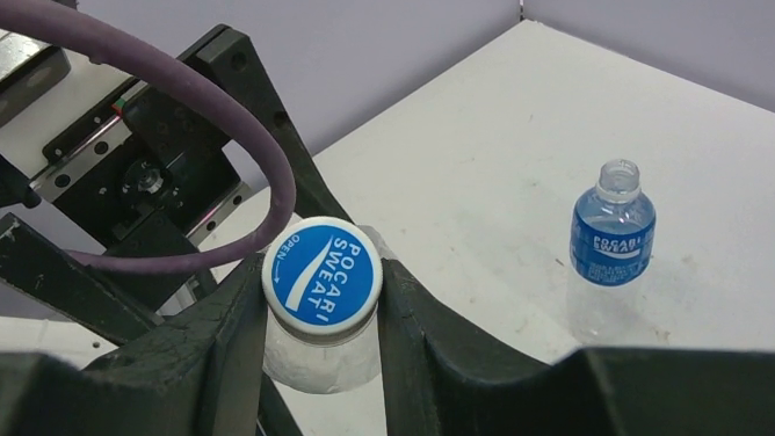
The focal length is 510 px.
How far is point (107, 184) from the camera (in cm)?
21.5
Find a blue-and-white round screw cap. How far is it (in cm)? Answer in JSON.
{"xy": [320, 268], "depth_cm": 12.2}
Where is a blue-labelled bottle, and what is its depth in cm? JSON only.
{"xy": [614, 216], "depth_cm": 39.9}
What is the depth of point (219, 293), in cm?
11.1
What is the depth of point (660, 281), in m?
0.532
